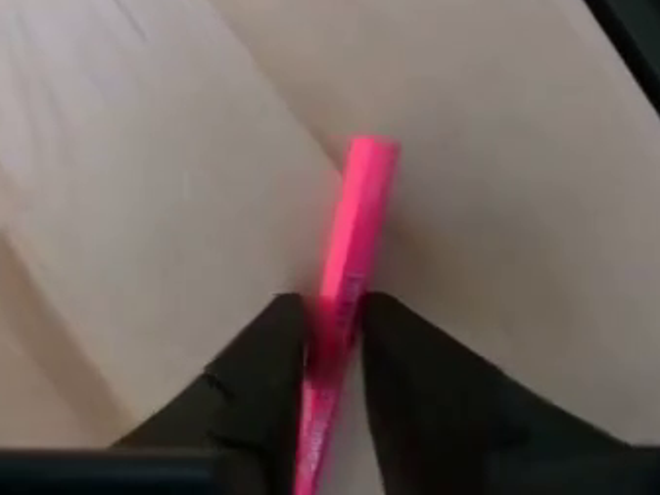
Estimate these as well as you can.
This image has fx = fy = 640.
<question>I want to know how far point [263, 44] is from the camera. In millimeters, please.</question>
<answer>96 mm</answer>
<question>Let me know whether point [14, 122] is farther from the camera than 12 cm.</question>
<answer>no</answer>
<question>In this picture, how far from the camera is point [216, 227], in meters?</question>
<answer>0.100 m</answer>
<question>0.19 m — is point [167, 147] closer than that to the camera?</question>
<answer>yes</answer>
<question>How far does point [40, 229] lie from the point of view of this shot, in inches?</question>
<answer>3.8 in</answer>
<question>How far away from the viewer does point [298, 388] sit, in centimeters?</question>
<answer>8.4 cm</answer>
